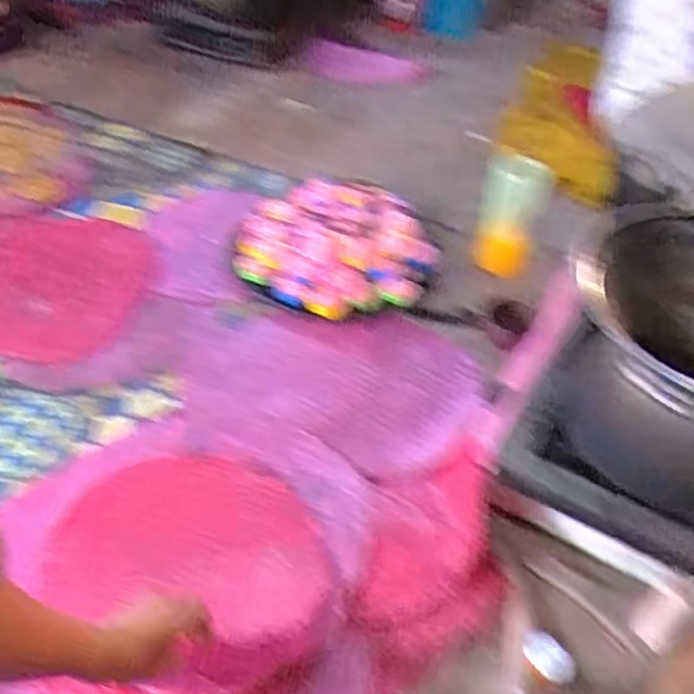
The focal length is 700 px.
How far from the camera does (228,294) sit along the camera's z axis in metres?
1.240

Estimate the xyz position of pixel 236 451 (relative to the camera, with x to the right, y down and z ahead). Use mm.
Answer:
(-155, 147, 985)

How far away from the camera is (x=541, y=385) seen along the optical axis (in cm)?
97.4

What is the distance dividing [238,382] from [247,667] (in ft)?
1.503

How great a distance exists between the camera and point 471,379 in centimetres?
111.1

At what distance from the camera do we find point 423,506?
922 mm

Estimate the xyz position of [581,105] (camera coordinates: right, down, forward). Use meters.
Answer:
(0.694, -0.713, 2.076)

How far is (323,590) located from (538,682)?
0.845ft

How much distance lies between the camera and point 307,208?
1.342 meters

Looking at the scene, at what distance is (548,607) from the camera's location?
2.816ft

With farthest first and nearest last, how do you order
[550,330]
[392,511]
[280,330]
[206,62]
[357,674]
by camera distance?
[206,62]
[280,330]
[550,330]
[392,511]
[357,674]

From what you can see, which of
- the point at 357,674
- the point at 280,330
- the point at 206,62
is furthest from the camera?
the point at 206,62

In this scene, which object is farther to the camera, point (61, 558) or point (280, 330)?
point (280, 330)

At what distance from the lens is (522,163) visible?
1265 mm

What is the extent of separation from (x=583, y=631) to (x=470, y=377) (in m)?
0.414

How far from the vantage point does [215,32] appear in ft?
6.146

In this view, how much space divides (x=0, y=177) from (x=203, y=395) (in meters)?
0.682

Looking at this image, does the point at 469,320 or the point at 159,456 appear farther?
the point at 469,320

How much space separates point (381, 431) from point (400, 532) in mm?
194

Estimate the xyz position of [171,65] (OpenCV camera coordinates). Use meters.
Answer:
(-0.505, -0.808, 2.015)

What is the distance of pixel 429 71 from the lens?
78.44 inches

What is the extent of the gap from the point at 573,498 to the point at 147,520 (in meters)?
0.528

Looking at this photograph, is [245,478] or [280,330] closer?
[245,478]
